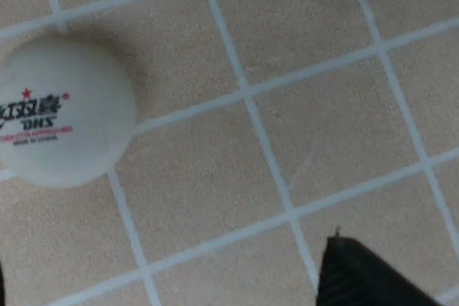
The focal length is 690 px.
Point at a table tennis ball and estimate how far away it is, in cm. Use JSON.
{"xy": [58, 104], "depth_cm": 16.5}
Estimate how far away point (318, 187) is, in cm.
21.4
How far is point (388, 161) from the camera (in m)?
0.219
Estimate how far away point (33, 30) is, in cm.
20.6
